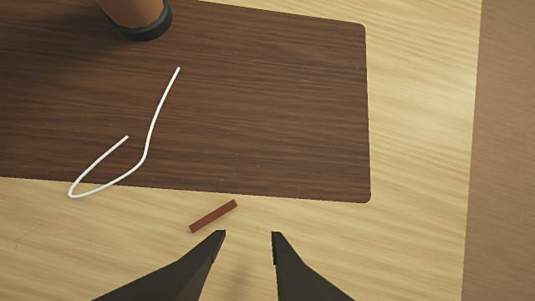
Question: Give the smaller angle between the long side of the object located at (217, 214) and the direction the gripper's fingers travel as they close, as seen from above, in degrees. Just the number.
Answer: 33

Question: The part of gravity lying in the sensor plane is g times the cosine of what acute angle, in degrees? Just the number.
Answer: 78

